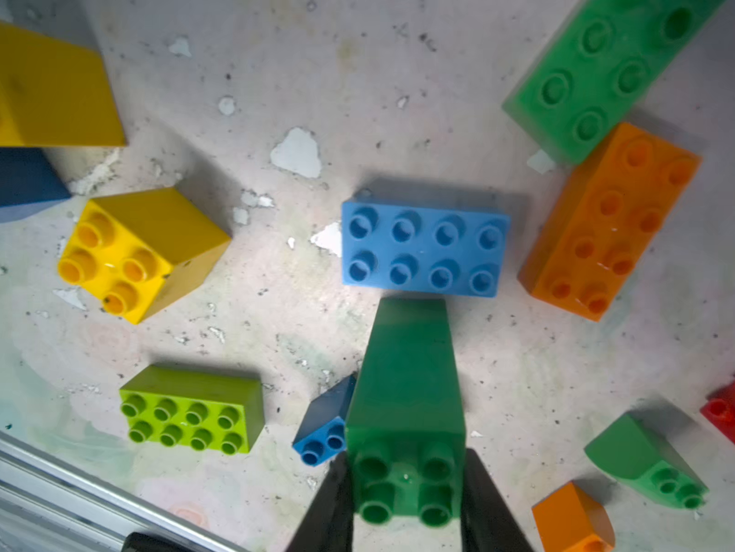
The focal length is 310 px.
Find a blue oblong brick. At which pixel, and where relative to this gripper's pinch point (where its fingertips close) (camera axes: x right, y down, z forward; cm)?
(424, 253), offset (1.2, -6.2, 2.8)

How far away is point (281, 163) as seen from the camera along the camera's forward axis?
0.14 metres

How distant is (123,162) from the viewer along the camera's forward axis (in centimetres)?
14.9

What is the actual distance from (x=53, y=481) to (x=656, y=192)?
381mm

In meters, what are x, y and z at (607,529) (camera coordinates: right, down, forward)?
(0.135, 0.133, 0.157)

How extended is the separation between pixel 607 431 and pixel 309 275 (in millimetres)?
178

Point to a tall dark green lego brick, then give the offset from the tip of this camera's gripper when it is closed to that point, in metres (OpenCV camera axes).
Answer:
(405,382), offset (0.001, -0.023, 0.000)

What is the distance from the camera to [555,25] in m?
0.11

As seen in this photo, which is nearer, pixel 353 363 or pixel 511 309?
pixel 511 309

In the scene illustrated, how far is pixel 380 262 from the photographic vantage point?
123mm

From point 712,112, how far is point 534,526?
0.23 m

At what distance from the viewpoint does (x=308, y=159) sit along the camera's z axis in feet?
0.45

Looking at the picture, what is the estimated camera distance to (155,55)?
0.13 metres

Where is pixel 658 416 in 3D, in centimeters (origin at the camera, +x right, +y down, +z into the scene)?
(15.7, 7.0, 14.9)

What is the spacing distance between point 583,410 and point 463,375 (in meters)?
0.07

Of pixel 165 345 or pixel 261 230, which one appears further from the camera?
pixel 165 345

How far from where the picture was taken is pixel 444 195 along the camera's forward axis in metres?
0.13

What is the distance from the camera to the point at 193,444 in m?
0.17

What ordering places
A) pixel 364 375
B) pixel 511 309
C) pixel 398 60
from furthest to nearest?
1. pixel 511 309
2. pixel 398 60
3. pixel 364 375
